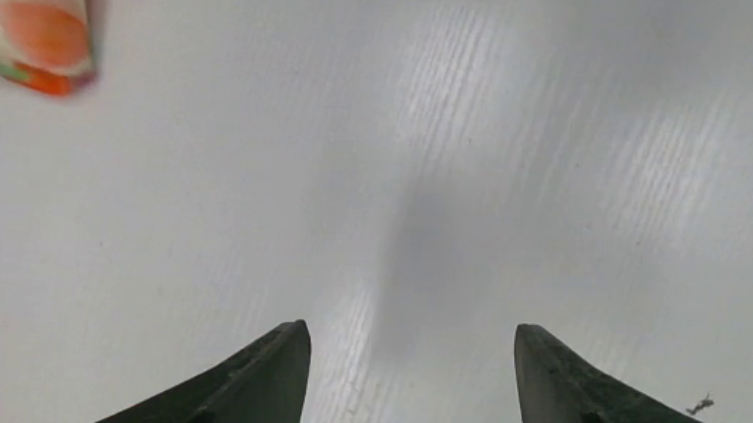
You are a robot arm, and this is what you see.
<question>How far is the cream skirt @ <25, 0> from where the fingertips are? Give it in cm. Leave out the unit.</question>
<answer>23.5</answer>
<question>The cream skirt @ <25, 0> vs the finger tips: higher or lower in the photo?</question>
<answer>higher</answer>
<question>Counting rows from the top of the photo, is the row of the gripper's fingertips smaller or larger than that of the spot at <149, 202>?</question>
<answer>larger</answer>
